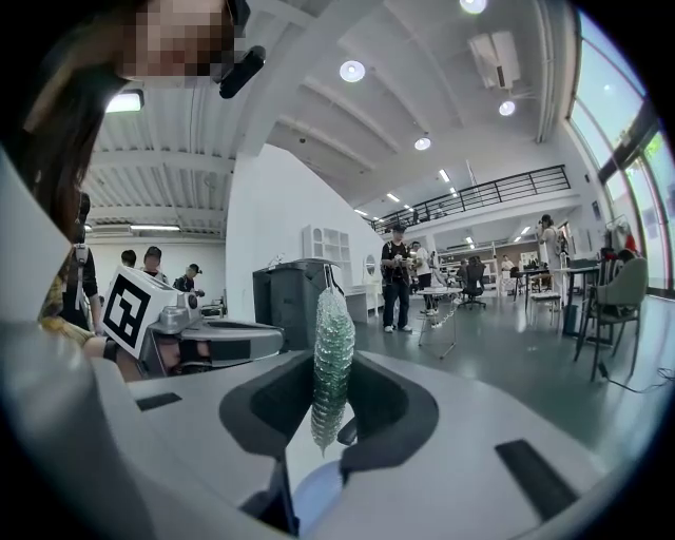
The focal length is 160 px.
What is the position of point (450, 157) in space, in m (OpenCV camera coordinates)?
(3.816, -3.750, 3.851)

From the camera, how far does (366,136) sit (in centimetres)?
449.0

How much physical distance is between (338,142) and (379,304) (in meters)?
5.466

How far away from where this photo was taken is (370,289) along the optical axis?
129.00 inches

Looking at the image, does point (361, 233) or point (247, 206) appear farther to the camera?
point (361, 233)

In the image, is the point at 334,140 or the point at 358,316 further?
the point at 334,140

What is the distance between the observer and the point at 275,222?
2.366 m

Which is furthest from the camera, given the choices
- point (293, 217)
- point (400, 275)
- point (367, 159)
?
point (367, 159)

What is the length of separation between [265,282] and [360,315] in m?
1.868

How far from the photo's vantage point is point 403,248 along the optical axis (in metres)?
2.276

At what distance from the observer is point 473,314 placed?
7.769ft

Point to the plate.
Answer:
(316, 498)

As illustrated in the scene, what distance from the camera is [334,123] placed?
3.936 meters

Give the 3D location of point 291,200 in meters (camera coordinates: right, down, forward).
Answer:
(-0.766, -1.244, 2.606)

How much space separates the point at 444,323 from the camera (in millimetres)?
2236

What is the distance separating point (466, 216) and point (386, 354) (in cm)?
496.7

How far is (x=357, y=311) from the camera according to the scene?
2.878m

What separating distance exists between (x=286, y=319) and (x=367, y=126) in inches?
234.25

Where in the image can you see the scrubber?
(332, 352)
